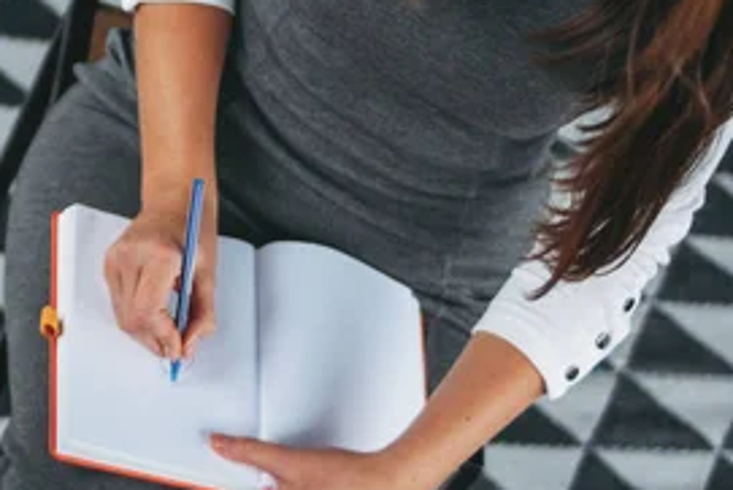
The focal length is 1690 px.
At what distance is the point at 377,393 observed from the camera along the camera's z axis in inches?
46.7

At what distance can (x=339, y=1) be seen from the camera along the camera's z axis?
117 cm

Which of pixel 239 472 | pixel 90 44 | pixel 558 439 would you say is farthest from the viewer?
pixel 558 439

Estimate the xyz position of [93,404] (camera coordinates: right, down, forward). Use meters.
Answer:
(-0.17, 0.10, 1.07)

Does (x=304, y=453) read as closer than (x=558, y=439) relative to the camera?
Yes

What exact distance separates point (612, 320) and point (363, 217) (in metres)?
0.19

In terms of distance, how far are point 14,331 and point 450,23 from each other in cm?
38

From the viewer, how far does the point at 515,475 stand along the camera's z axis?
6.15 ft

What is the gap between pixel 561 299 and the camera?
3.94 feet

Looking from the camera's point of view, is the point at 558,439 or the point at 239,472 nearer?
the point at 239,472

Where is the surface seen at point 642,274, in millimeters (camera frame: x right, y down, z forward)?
(195, 21, 1230)

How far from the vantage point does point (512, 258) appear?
51.2 inches

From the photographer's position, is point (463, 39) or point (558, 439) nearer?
point (463, 39)

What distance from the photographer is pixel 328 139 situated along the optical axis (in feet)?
4.04

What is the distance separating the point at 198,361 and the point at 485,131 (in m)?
0.26

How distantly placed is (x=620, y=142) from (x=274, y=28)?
270mm

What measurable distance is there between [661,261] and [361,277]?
22 centimetres

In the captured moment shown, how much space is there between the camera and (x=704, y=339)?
203cm

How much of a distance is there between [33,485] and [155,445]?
0.31 ft

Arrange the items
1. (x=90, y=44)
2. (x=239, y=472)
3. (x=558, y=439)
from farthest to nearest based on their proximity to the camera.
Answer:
(x=558, y=439)
(x=90, y=44)
(x=239, y=472)

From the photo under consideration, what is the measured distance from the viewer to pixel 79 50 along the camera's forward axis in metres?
1.44

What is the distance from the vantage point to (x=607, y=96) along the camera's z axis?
117 cm

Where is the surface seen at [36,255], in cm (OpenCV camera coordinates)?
(-24, 1, 120)
